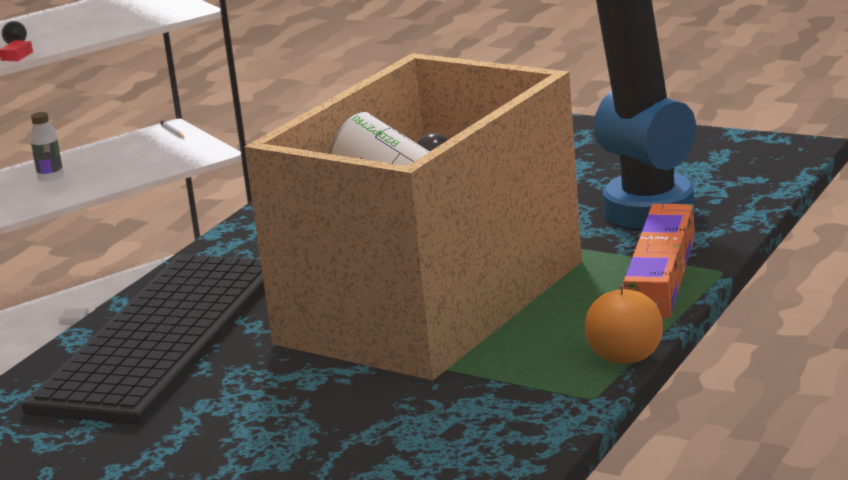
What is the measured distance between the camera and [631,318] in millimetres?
1837

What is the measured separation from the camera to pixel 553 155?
2.017 metres

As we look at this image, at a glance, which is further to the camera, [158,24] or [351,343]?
[158,24]

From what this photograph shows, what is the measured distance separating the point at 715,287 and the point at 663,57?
2683mm

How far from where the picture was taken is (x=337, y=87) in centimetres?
466.5

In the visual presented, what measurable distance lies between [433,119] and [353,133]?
0.219 meters

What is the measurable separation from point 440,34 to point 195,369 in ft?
10.190

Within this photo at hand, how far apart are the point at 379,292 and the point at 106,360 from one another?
302 mm

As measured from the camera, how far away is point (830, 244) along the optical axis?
356.7 centimetres

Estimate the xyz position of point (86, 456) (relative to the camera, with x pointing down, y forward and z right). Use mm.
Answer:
(204, 1810, -319)

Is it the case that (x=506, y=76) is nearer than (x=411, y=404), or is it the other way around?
(x=411, y=404)

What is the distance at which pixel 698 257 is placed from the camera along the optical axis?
6.854ft

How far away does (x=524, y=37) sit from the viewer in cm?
488.7

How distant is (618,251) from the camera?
212.3 centimetres

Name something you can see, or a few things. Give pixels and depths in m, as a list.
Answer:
- keyboard (151, 341): 1.987 m

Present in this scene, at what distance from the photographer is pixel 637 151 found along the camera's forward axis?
2.134 meters

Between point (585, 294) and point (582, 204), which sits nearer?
point (585, 294)

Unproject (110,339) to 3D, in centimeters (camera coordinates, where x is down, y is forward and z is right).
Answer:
(10.4, 200.7, -32.8)
